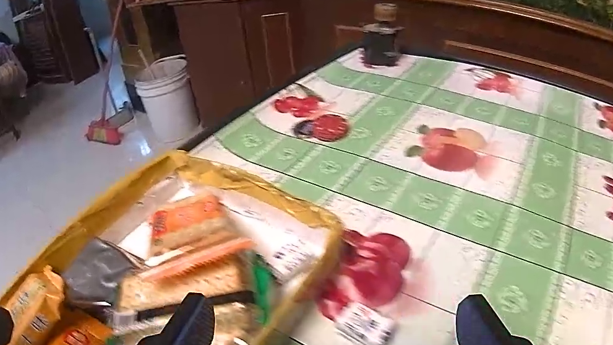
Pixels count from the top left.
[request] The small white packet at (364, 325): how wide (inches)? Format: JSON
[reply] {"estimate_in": 0.9}
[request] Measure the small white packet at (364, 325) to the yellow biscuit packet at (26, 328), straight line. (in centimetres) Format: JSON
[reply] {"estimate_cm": 21.0}
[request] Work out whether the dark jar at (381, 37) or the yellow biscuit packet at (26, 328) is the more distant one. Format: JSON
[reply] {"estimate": "dark jar"}
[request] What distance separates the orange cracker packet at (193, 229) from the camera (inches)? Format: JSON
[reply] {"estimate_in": 9.0}
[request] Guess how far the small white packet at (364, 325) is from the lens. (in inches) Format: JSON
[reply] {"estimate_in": 8.6}
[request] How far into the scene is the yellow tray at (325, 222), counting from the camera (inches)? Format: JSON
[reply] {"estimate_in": 10.3}
